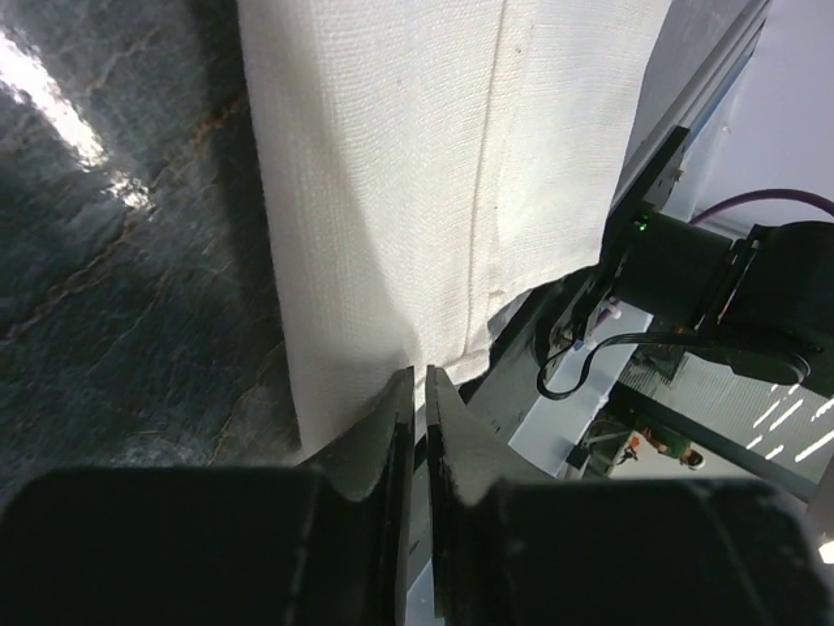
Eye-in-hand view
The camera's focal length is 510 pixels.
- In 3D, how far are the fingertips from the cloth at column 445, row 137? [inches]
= 2.6
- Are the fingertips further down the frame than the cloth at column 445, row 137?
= yes
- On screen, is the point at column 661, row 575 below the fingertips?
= yes
